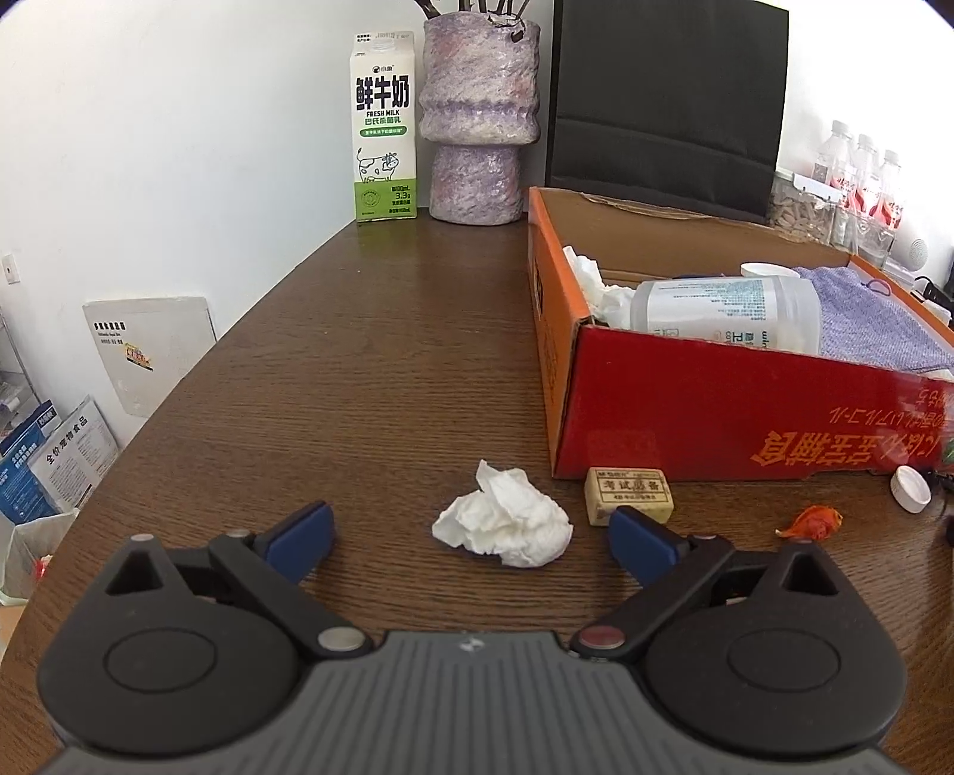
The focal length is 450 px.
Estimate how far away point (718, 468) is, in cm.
16.7
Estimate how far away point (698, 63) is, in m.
0.32
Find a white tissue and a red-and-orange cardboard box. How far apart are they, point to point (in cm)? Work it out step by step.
White tissue: pixel (505, 517), depth ≈ 13.9 cm
Red-and-orange cardboard box: pixel (684, 407), depth ≈ 14.7 cm
Offset across the image ≈ 7.4 cm
Depth offset = 14.7 - 13.9 = 0.8 cm
Distance = √(offset across the image² + depth offset²) = √(7.4² + 0.8²) = 7.4 cm
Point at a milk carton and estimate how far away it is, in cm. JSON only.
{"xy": [382, 58], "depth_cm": 37.1}
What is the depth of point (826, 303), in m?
0.22
